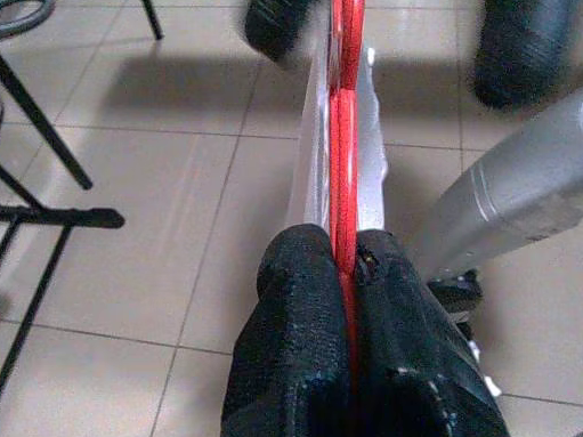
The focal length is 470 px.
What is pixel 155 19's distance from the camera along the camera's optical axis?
53.64 inches

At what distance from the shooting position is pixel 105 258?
3.377 feet

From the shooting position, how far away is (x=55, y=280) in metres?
1.016

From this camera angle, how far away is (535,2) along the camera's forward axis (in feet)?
0.278

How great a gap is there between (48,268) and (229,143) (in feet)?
1.641

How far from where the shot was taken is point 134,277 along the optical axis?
3.276ft

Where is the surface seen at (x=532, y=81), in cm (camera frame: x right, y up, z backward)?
(4.4, 2.5, -8.4)

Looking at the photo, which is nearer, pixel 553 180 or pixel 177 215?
pixel 553 180

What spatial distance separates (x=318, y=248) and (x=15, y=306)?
110.2 cm

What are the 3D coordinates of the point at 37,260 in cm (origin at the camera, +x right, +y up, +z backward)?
(-56.8, -9.4, -104.2)

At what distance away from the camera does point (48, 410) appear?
2.877ft

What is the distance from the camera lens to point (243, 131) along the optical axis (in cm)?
117.2

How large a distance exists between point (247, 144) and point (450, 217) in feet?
2.394

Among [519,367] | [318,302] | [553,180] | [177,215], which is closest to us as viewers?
[318,302]

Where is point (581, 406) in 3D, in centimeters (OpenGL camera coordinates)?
(50.2, -32.6, -79.9)

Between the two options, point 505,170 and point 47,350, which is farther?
point 47,350

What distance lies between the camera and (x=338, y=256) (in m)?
0.080

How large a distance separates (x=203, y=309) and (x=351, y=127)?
2.969 ft

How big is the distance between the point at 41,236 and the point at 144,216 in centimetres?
23.9

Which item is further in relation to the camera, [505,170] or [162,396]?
[162,396]

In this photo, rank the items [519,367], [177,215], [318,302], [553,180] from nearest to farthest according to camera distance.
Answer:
[318,302], [553,180], [519,367], [177,215]

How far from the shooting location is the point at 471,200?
0.465 meters

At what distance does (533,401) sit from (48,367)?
909mm
